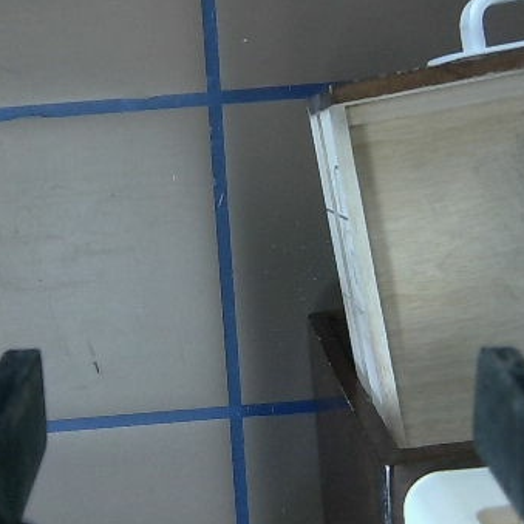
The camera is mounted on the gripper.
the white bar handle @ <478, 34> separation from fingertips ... 269 millimeters
